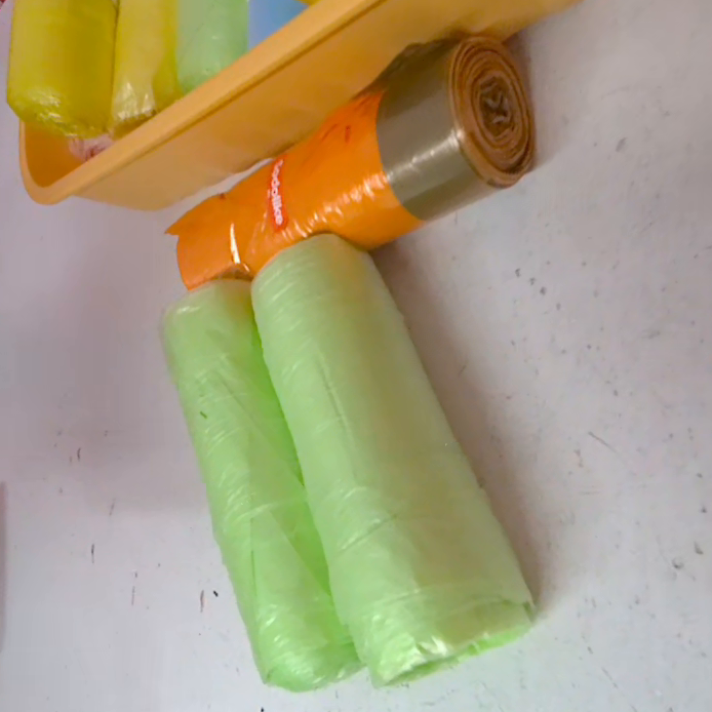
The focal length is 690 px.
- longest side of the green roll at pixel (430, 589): 13.7 cm
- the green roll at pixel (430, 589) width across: 4.9 cm
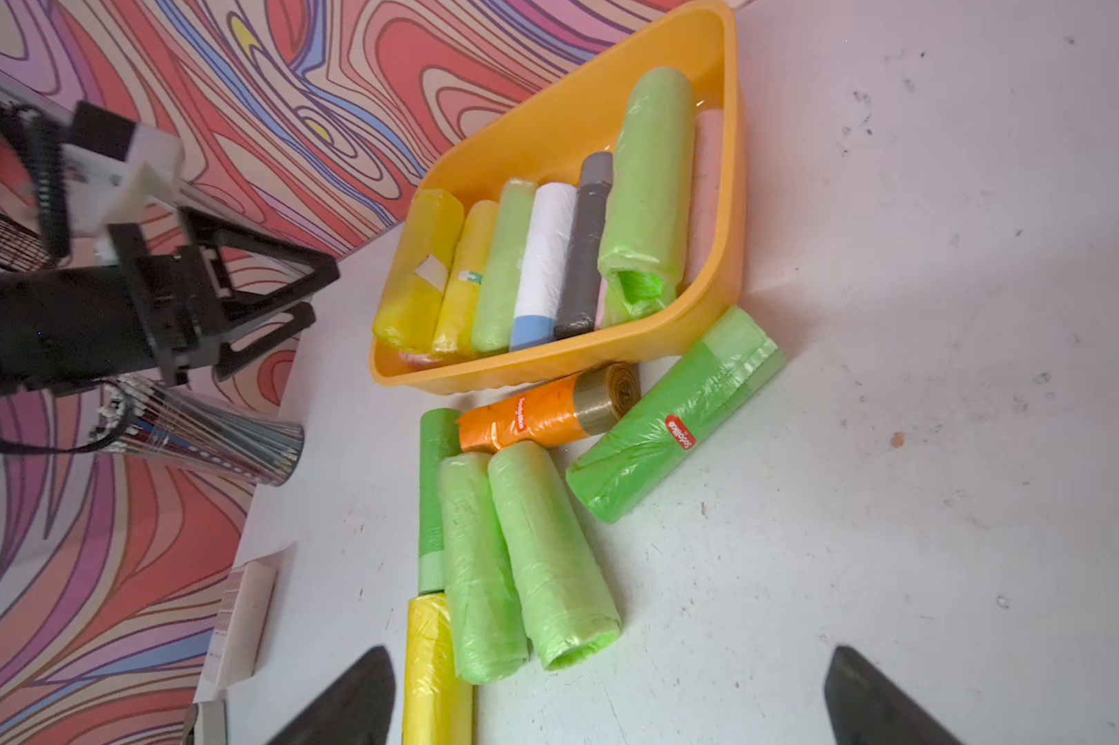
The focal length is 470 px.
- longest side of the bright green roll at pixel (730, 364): 14.1 cm
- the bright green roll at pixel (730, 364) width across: 4.2 cm
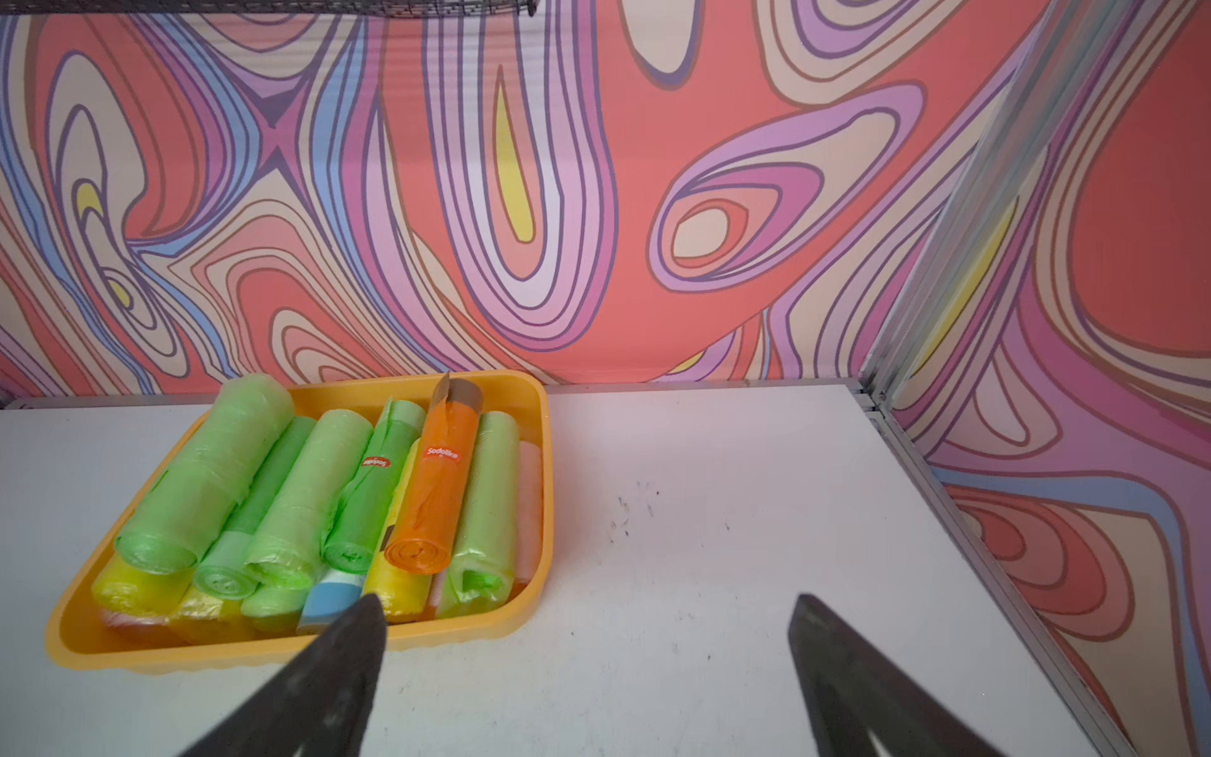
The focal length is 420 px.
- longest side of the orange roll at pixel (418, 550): 14.9 cm
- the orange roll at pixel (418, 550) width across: 4.0 cm
